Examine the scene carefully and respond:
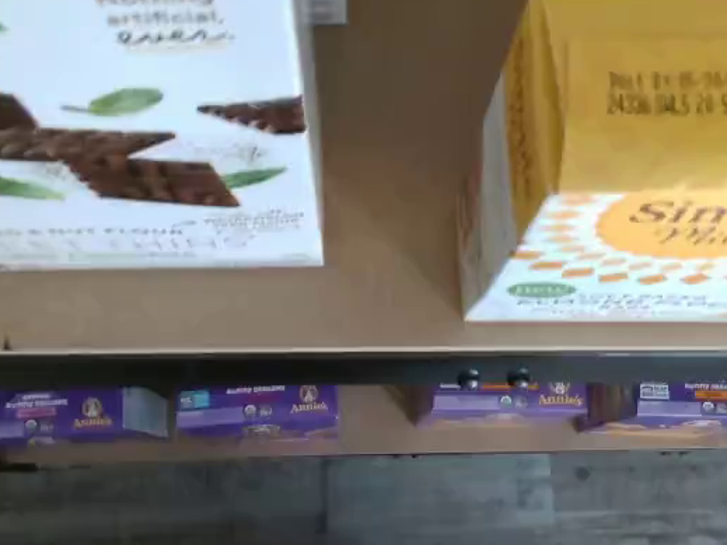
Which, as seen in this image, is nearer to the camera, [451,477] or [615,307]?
[615,307]

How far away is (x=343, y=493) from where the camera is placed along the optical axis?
98.2cm

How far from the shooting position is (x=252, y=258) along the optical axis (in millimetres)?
279

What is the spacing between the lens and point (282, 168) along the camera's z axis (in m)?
0.205

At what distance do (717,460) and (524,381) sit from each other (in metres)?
0.771

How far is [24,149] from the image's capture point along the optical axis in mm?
189

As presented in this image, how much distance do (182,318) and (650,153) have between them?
17.8cm

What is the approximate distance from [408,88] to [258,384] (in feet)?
0.428

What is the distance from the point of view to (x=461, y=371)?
1.096ft

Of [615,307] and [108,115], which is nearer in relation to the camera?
[108,115]

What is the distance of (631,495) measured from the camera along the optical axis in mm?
980

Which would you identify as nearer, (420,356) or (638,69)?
(638,69)

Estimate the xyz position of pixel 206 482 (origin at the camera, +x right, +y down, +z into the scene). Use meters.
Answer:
(-0.182, 0.244, 0.986)

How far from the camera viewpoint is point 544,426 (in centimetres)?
93.9

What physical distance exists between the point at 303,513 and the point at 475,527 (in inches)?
7.88

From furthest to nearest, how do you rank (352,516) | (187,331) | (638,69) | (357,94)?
(352,516)
(357,94)
(187,331)
(638,69)

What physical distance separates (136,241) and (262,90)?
105 mm

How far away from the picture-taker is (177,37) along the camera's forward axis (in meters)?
0.146

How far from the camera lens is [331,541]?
3.175ft

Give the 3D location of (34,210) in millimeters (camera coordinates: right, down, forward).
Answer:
(-86, -16, 227)

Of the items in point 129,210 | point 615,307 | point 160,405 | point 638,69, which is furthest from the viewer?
point 160,405

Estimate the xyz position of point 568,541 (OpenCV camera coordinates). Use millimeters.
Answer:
(236, 311, 967)

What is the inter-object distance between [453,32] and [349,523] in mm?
759
